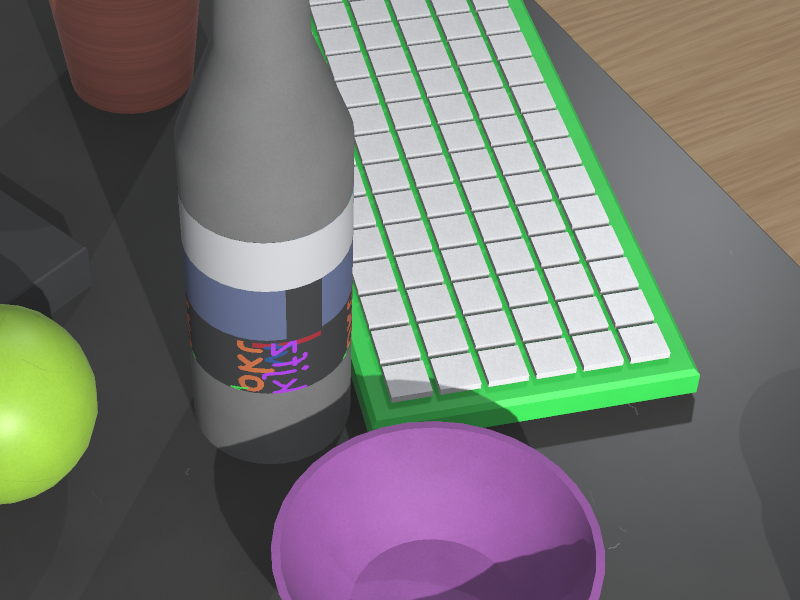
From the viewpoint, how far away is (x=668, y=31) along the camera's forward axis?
1.949 metres

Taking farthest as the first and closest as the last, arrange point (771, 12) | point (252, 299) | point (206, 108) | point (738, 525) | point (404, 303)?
1. point (771, 12)
2. point (404, 303)
3. point (738, 525)
4. point (252, 299)
5. point (206, 108)

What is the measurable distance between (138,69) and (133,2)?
4.0 centimetres

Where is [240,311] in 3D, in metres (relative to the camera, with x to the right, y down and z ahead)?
(-0.055, 0.004, 0.633)

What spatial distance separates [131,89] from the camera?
32.19 inches

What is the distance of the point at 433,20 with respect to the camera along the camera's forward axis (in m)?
0.862

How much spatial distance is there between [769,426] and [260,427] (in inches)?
7.75

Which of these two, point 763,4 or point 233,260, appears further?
point 763,4

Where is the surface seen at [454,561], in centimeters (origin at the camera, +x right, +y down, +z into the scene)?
(1.9, 9.3, 65.7)

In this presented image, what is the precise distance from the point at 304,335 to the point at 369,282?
0.311 feet

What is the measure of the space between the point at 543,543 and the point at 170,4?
29.5 centimetres

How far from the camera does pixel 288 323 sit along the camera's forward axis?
0.638 metres

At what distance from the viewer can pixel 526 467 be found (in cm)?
65.1

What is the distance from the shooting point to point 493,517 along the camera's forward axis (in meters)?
0.660

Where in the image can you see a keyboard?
[484, 226]

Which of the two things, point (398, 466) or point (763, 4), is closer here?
point (398, 466)

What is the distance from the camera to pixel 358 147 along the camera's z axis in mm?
793

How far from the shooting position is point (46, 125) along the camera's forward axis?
823 mm
